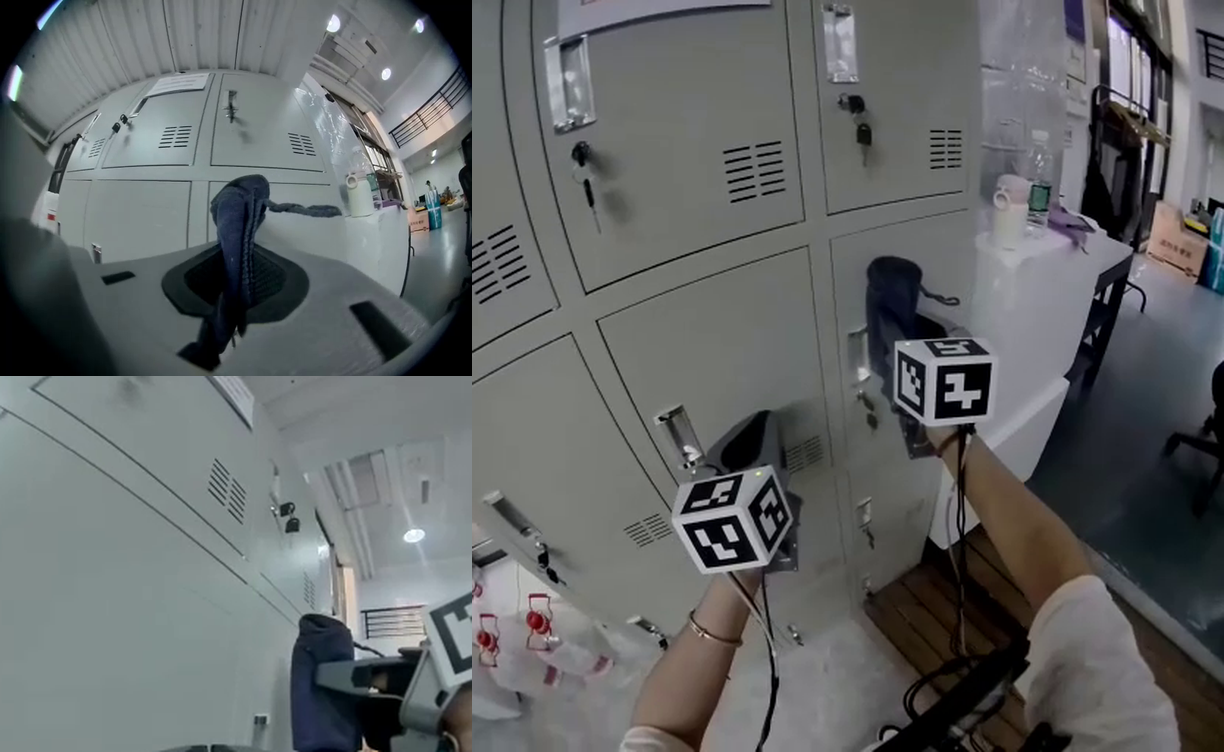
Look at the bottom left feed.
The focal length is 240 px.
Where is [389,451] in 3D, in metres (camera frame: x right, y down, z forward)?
(2.662, -2.060, 3.856)

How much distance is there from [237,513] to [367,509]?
17.892 ft

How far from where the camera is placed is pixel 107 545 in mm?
143

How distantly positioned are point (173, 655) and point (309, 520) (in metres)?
0.56

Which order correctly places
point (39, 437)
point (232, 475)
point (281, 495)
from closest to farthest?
point (39, 437) → point (232, 475) → point (281, 495)

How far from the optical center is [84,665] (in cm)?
10.7

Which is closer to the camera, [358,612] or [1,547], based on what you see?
[1,547]

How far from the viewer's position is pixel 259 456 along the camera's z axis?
0.42 m

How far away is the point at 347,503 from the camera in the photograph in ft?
15.81

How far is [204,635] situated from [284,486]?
1.323 feet

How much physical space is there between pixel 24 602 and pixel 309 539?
22.73 inches

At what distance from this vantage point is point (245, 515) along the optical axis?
12.57 inches

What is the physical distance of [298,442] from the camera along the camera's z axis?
1.46 m

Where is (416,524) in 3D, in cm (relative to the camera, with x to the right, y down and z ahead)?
(394.4, -105.6, 479.3)

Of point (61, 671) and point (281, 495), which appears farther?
point (281, 495)

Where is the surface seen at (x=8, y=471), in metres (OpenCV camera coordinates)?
(-0.122, -0.061, 0.099)

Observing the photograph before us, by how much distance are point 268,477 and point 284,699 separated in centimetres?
37.4

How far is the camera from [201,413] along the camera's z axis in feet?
0.97

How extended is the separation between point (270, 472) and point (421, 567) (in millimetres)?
6984

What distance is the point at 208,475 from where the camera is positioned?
0.876 feet

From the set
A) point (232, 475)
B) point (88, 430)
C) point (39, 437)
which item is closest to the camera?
point (39, 437)

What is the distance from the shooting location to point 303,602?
0.45m
